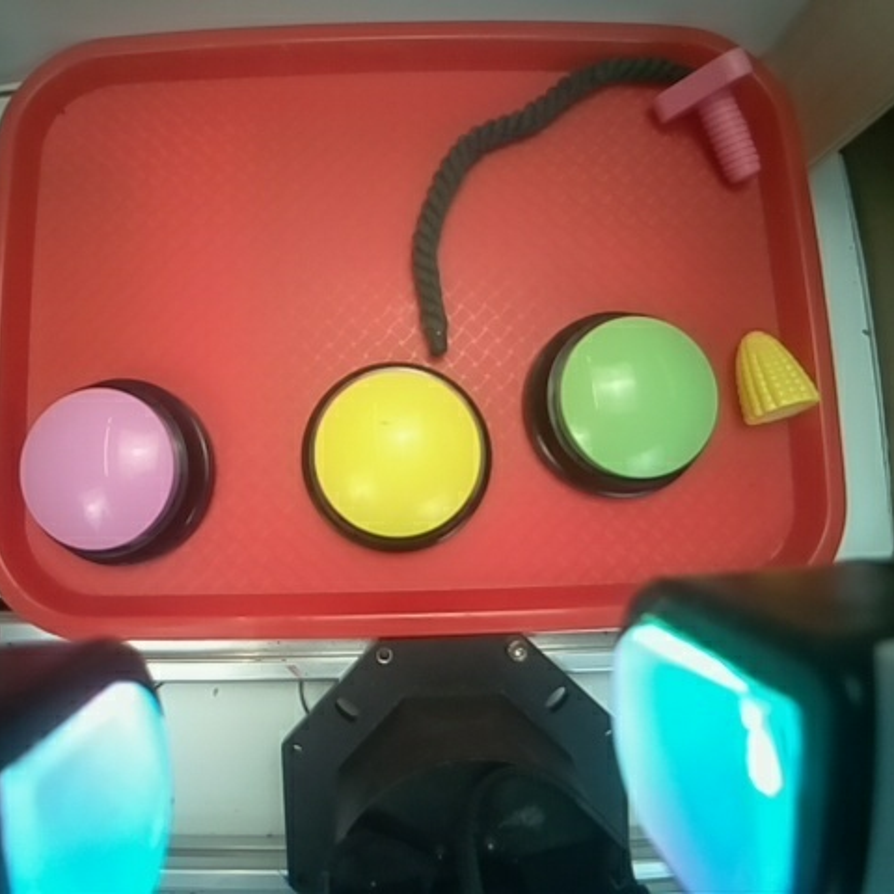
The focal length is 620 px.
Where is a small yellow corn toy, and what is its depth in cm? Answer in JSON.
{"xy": [773, 379], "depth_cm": 27.3}
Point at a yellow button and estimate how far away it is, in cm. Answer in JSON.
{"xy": [395, 453], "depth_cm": 25.2}
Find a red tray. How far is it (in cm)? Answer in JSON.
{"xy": [207, 207], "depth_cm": 29.9}
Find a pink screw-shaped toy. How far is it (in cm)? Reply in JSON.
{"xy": [717, 103], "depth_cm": 29.4}
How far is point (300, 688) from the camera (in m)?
0.284
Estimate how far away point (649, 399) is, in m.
0.258
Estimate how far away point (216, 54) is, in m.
0.297
